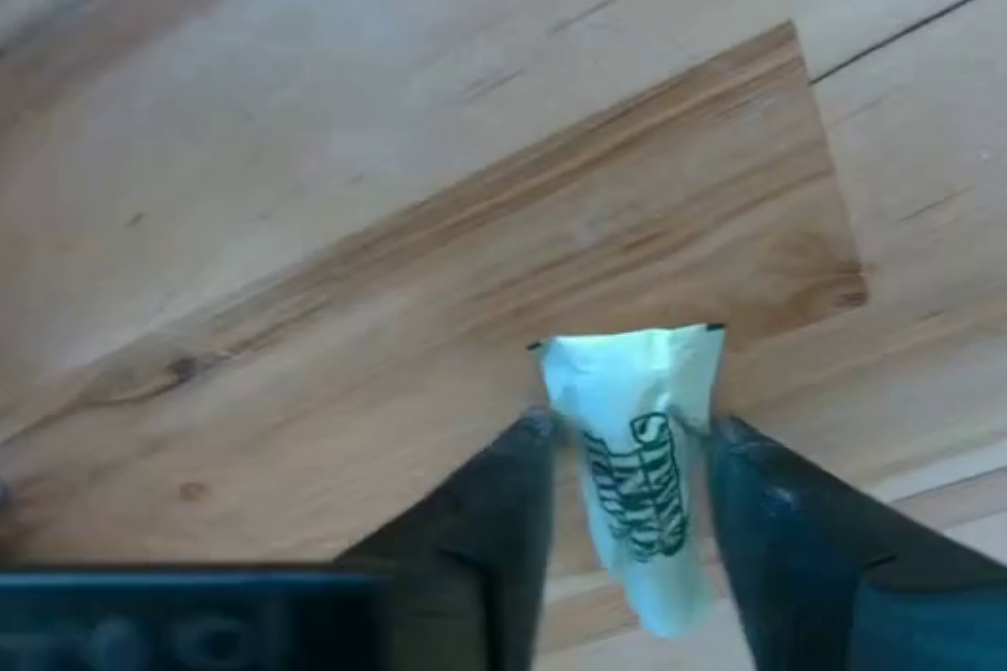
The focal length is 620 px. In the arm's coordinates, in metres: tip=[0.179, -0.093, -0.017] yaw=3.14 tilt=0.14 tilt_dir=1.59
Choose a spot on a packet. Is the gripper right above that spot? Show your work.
Packet: pixel (629, 486)
Where the gripper would land: (638, 444)
Gap right in the image ≈ -0.003 m
Gap up in the image ≈ 0.002 m
Image right, in the arm's axes = (cos(yaw), sin(yaw)) = (cos(3.14), sin(3.14)) = (-1.000, 0.002)
Image up, in the arm's axes = (-sin(yaw), cos(yaw)) = (-0.002, -1.000)
Move = gap right · image right + gap up · image up = -0.003 · (-1.000, 0.002) + 0.002 · (-0.002, -1.000) = (0.003, -0.002) m
New position = tip + move = (0.179, -0.093) + (0.003, -0.002) = (0.182, -0.095) m
Length of the move = √(0.003² + (-0.002)²) = 0.004 m
Lined up (within 0.02 m)? 0.004 < 0.02, so yes
